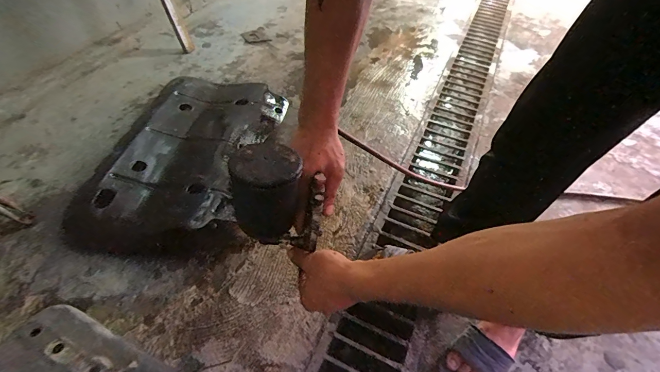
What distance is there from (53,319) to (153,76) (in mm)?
1050

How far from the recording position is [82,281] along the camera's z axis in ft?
2.605

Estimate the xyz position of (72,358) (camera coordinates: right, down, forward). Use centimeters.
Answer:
(-45.6, 30.6, 58.4)

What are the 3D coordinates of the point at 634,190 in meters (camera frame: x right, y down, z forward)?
(0.904, 0.015, 0.977)

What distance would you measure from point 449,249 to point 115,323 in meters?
0.778

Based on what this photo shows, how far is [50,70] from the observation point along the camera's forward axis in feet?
3.957

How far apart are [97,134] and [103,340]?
0.796 metres

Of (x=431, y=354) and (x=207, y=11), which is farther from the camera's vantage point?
(x=207, y=11)

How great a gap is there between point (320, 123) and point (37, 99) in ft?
4.187

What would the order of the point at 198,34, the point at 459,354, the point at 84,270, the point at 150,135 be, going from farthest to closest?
the point at 198,34, the point at 150,135, the point at 84,270, the point at 459,354

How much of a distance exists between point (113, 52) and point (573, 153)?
5.316ft

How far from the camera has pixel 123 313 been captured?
29.70 inches

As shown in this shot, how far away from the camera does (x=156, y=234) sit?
849mm

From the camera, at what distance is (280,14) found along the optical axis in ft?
5.747

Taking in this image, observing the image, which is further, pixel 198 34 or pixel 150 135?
pixel 198 34

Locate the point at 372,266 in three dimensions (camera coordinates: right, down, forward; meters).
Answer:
(0.044, 0.084, 0.341)

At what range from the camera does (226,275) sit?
826mm

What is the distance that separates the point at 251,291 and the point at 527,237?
2.250ft

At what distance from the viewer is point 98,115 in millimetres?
1183

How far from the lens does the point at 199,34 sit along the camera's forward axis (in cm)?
155.8

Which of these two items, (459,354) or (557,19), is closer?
(459,354)

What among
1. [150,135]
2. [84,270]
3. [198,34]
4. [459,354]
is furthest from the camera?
[198,34]

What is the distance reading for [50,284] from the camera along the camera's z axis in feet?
2.600
